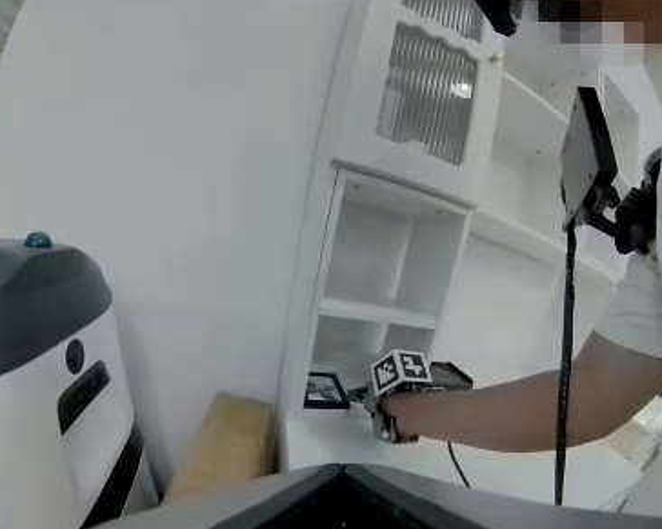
| the point at <235, 340> depth from viewpoint | 693 mm |
| camera range to the point at <186, 186> | 641 mm |
| spatial distance the point at <559, 322> to the point at <186, 186> | 1272 mm |
